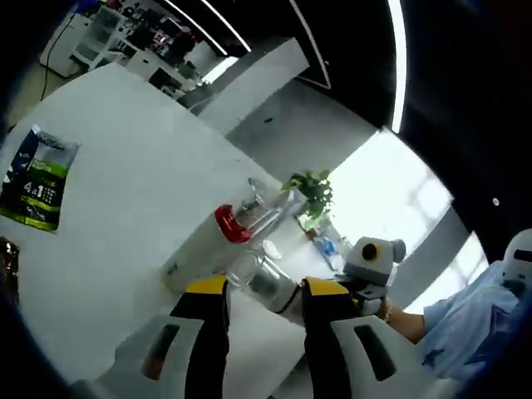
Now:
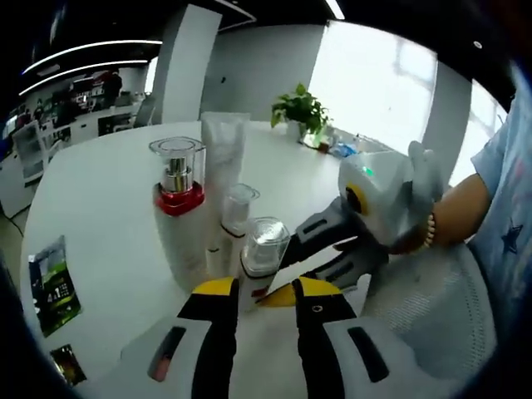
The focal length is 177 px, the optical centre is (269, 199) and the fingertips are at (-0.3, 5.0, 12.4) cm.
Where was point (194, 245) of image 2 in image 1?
[208, 265]
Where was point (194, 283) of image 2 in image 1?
[188, 283]
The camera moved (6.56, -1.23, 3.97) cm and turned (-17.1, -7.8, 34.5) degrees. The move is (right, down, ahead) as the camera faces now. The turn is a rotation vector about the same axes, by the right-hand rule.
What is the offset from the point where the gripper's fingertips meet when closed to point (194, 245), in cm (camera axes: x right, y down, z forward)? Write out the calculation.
Match in image 1: (208, 265)
Lens distortion: too large to triangulate
Depth by eye ≈ 14.3 cm
Right of the camera ≈ -6.7 cm
Down from the camera ≈ 4.1 cm
From the fingertips = (right, down, depth) - fingertips = (-6.7, 4.1, 14.3) - (-0.3, 5.0, 12.4) = (-6.4, -0.9, 1.9) cm
Is that point where the fingertips would close? no
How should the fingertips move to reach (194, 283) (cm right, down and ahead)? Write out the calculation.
Match in image 1: (188, 283)
Lens distortion: too large to triangulate
Depth by eye ≈ 16.8 cm
Right of the camera ≈ -8.3 cm
Down from the camera ≈ 9.4 cm
From the fingertips = (right, down, depth) - fingertips = (-8.3, 9.4, 16.8) - (-0.3, 5.0, 12.4) = (-8.0, 4.4, 4.4) cm
Is that point where the fingertips would close? no
